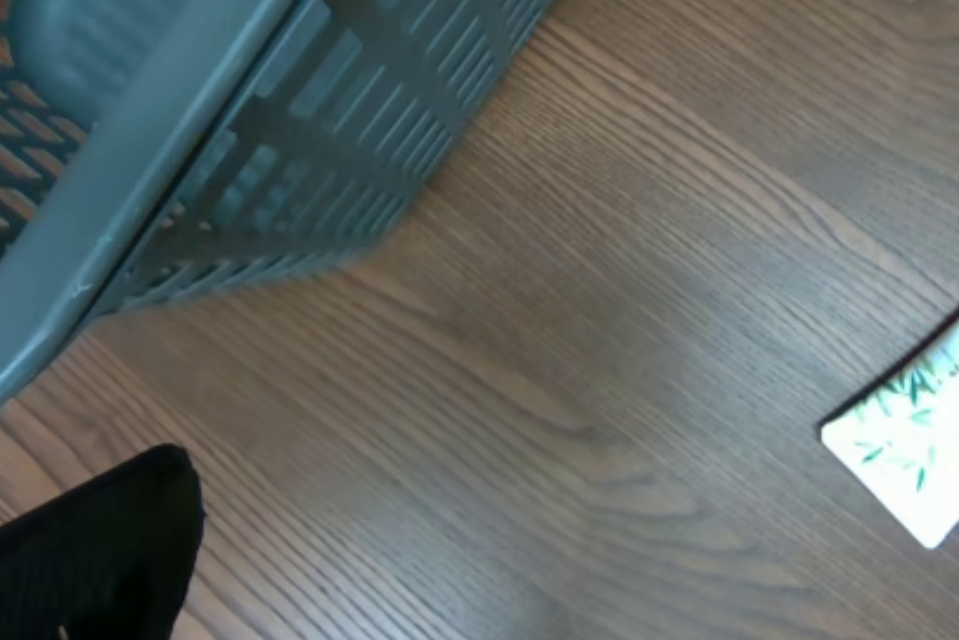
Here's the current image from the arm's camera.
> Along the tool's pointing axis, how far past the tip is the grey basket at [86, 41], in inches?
13in
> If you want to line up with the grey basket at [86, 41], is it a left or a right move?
left
